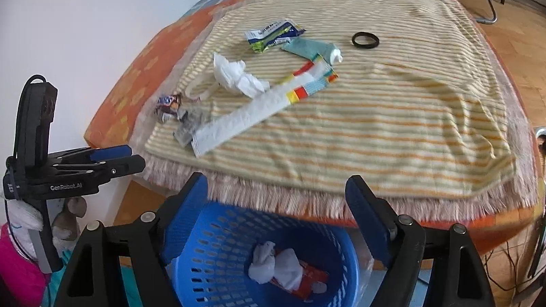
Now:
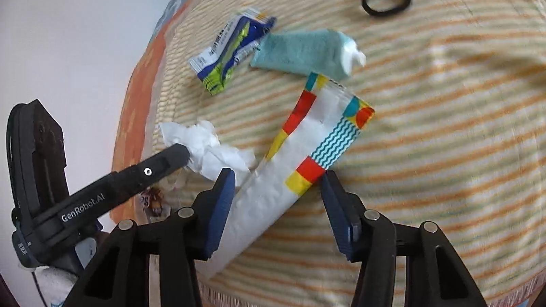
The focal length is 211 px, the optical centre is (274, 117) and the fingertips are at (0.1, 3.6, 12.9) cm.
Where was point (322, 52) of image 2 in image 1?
[323, 52]
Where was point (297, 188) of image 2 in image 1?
[291, 99]
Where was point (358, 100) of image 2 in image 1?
[331, 70]
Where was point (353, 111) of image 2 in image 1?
[328, 74]
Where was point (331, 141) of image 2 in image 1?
[314, 84]
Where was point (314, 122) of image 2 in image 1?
[309, 74]
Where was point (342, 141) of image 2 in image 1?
[319, 85]
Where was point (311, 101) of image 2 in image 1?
[311, 65]
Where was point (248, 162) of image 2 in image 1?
[265, 87]
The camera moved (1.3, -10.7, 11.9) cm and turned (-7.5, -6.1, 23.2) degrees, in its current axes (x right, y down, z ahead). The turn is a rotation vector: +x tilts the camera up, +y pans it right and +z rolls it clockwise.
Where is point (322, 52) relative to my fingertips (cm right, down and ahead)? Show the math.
Match in image 1: (323, 52)
Lens distortion: too large to triangulate
Depth ≈ 14.1 cm
Right of the camera ≈ 3.4 cm
Down from the camera ≈ -4.6 cm
Offset = (right, down, depth) − fingertips = (3.4, -4.6, 14.1) − (0.1, 3.6, 12.9) = (3.3, -8.2, 1.2) cm
Would the fingertips close on that exact spot? no
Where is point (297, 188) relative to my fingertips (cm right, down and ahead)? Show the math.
Match in image 1: (291, 99)
Lens distortion: small
Without the rotation = (291, 99) rotated by (7.5, 6.1, -23.2) degrees = (299, 61)
Disparity in y = 61 − 188 = -127 px
Pixels from centre = 61 − 117 = -56 px
Depth = (focal length × move down − pixels from centre × move ahead) / disparity = (211 × (-10.7) − (-56) × 11.9) / (-127) = (-2257.7 − (-666.4)) / (-127) = -1591.3 / (-127) = 12.5 cm
Right of the camera ≈ 1.4 cm
Down from the camera ≈ 4.4 cm
Offset = (right, down, depth) − fingertips = (1.4, 4.4, 12.5) − (0.1, 3.6, 12.9) = (1.3, 0.8, -0.4) cm
Would the fingertips close on that exact spot? yes
